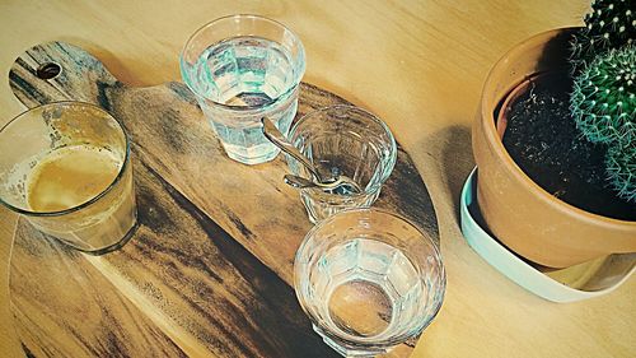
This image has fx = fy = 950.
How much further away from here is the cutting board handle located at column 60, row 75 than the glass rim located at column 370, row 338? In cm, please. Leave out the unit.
10.1
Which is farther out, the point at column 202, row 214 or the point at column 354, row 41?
point at column 354, row 41
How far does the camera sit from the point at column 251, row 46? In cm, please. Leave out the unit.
63.9
